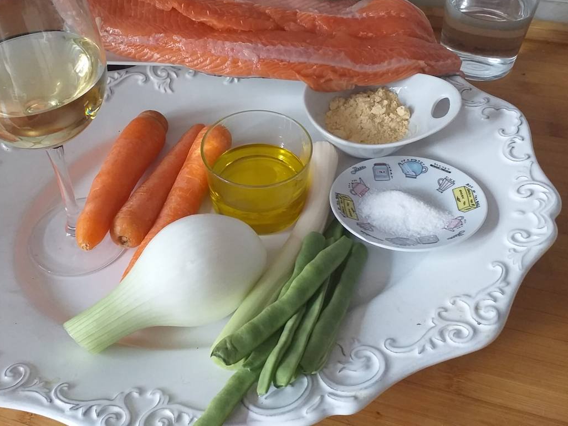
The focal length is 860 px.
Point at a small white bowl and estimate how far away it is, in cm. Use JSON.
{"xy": [410, 96], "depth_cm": 63.3}
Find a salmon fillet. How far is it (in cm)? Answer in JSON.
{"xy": [256, 45], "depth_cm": 64.5}
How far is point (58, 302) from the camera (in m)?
0.55
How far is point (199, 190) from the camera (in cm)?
60.1
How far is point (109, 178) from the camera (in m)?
0.60
